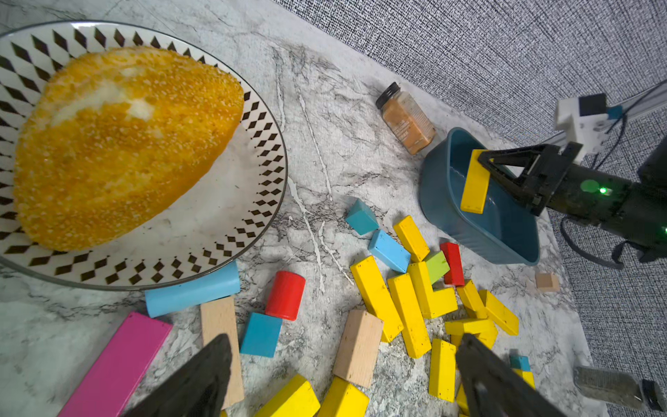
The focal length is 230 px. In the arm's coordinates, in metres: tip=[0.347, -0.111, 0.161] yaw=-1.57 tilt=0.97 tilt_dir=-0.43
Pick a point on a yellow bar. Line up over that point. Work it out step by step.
Yellow bar: at (369, 280)
Spot straight below the gripper: (262, 327)
Error right in the image ≈ 0.115 m
Error up in the image ≈ 0.043 m
Image right, in the arm's axes = (cos(yaw), sin(yaw)) = (cos(-1.57), sin(-1.57)) = (0.001, -1.000)
Image up, in the arm's axes = (-sin(yaw), cos(yaw)) = (1.000, 0.001)
Move = error right × image right + error up × image up = 0.115 × (0.001, -1.000) + 0.043 × (1.000, 0.001) = (0.043, -0.115) m
Target = tip + move = (0.347, -0.111) + (0.043, -0.115) = (0.390, -0.226) m
Distance to move = √(0.043² + (-0.115)²) = 0.123 m
Lined up before moving (within 0.02 m)? 0.123 ≥ 0.02, so no
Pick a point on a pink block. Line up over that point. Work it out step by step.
Pink block: at (100, 397)
Spot straight below the gripper: (262, 327)
Error right in the image ≈ -0.095 m
Error up in the image ≈ -0.033 m
Image right, in the arm's axes = (cos(yaw), sin(yaw)) = (cos(-1.57), sin(-1.57)) = (0.001, -1.000)
Image up, in the arm's axes = (-sin(yaw), cos(yaw)) = (1.000, 0.001)
Move = error right × image right + error up × image up = -0.095 × (0.001, -1.000) + (-0.033) × (1.000, 0.001) = (-0.033, 0.095) m
Target = tip + move = (0.347, -0.111) + (-0.033, 0.095) = (0.314, -0.016) m
Distance to move = √((-0.033)² + 0.095²) = 0.101 m
Lined up before moving (within 0.02 m)? 0.101 ≥ 0.02, so no
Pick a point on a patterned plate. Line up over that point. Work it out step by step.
Patterned plate: at (221, 216)
Spot straight below the gripper: (262, 327)
Error right in the image ≈ -0.047 m
Error up in the image ≈ 0.088 m
Image right, in the arm's axes = (cos(yaw), sin(yaw)) = (cos(-1.57), sin(-1.57)) = (0.001, -1.000)
Image up, in the arm's axes = (-sin(yaw), cos(yaw)) = (1.000, 0.001)
Move = error right × image right + error up × image up = -0.047 × (0.001, -1.000) + 0.088 × (1.000, 0.001) = (0.088, 0.047) m
Target = tip + move = (0.347, -0.111) + (0.088, 0.047) = (0.435, -0.064) m
Distance to move = √(0.088² + 0.047²) = 0.100 m
Lined up before moving (within 0.02 m)? 0.100 ≥ 0.02, so no
